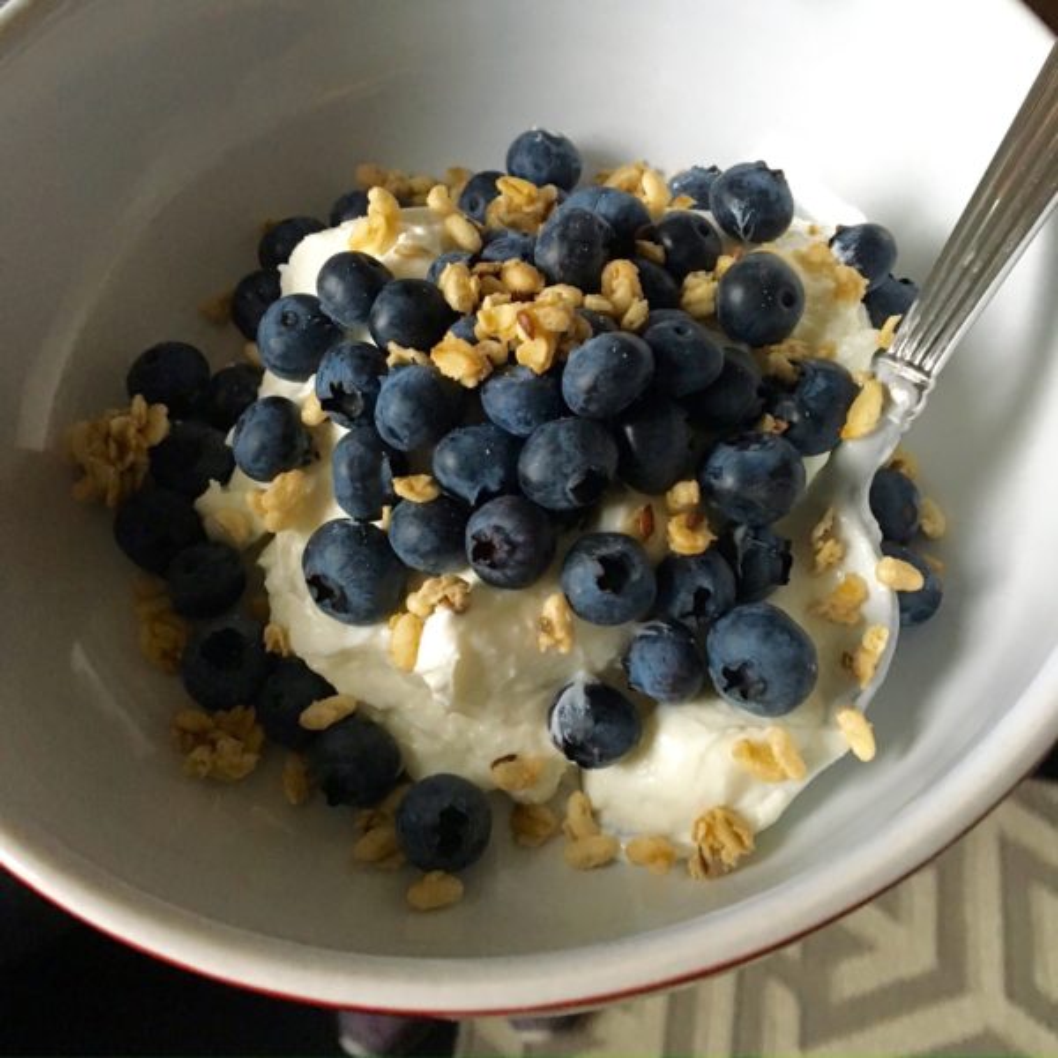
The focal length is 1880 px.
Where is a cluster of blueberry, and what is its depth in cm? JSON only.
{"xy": [517, 469], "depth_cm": 25.4}
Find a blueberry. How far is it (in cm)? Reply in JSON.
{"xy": [760, 660], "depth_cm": 24.8}
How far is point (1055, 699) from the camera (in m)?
0.231
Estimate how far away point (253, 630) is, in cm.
27.4
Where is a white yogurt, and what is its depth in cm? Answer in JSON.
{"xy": [499, 649], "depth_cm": 25.6}
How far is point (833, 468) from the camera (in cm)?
27.1
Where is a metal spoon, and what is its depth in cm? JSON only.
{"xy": [946, 325], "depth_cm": 26.8}
